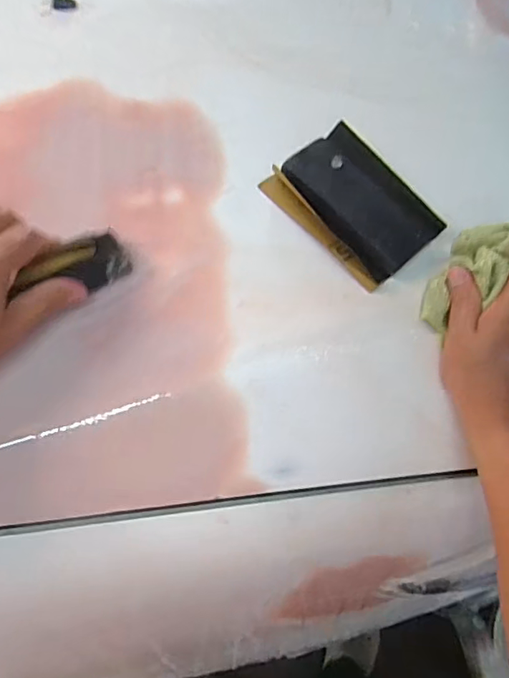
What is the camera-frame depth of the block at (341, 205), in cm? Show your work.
Edges: (296, 152), (408, 262)
Real span across the view ≈ 14.2 cm
Span in the image = √((408 - 296)² + (262 - 152)²) = 157 px
Focal length ≈ 520 px
Depth = focal length × real span / span in the image = 520 × 14.2 / 157 = 47.0 cm
